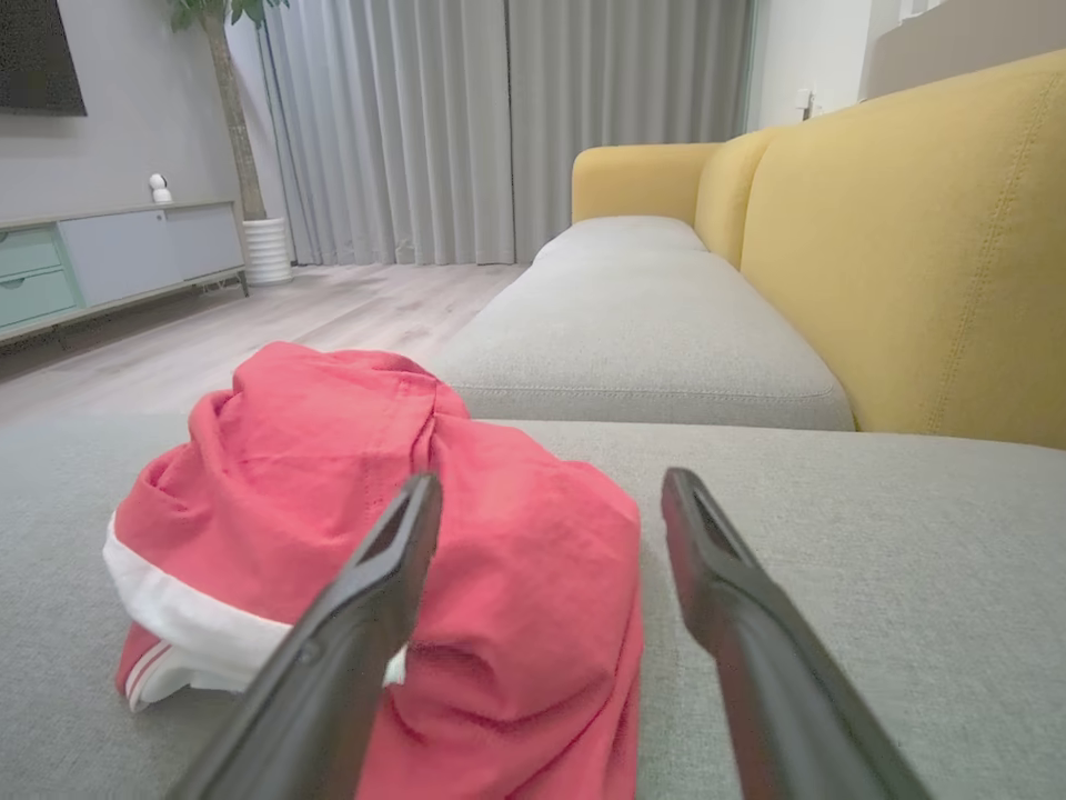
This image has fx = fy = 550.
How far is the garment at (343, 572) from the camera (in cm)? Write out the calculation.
True span ≈ 20.4 cm
Edges: (105, 560), (640, 587)
Apparent span = sqrt((640 - 105)^2 + (587 - 560)^2) = 536 px
Depth = focal length * true span / apparent span = 550 * 20.4 / 536 = 20.9 cm
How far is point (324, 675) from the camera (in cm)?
6.7
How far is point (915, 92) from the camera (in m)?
0.706
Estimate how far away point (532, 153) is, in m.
3.607
